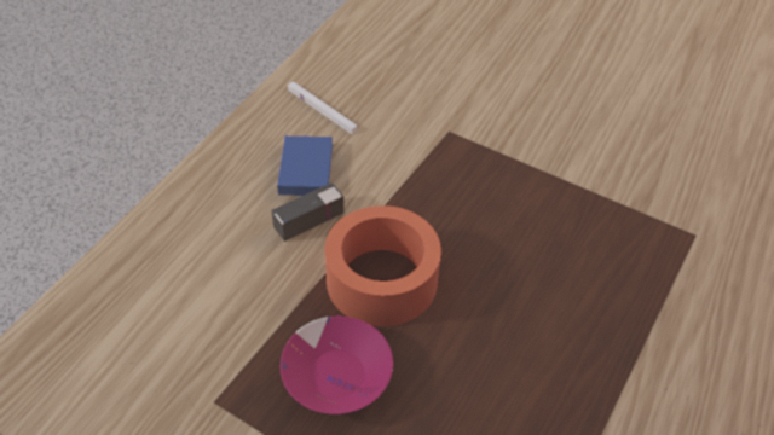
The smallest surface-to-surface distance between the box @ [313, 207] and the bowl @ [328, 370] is 0.117 m.
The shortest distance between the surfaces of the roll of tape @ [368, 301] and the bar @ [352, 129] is 0.158 m.
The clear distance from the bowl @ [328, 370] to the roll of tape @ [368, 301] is 0.013 m.
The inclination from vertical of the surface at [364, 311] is 0 deg.
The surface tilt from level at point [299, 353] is 39 deg.
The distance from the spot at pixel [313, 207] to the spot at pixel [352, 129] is 0.145 m.
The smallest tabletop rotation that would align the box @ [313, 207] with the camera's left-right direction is 34 deg.
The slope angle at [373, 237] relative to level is 90 deg.
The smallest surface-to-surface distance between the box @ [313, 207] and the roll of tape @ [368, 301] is 0.041 m.
